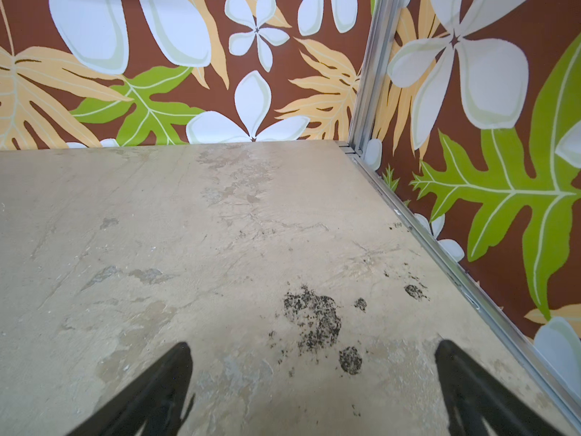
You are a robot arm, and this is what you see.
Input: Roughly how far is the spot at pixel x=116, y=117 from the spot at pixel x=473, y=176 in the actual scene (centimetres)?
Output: 53.4 cm.
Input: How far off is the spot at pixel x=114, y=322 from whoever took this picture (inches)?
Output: 8.0 in.
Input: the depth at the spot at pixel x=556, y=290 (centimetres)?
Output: 21.7 cm.
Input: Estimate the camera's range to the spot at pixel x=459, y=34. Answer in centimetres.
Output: 28.9 cm.
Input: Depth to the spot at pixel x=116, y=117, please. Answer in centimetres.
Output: 41.8 cm.
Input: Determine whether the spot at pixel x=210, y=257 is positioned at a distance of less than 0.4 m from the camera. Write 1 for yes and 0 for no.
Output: 1
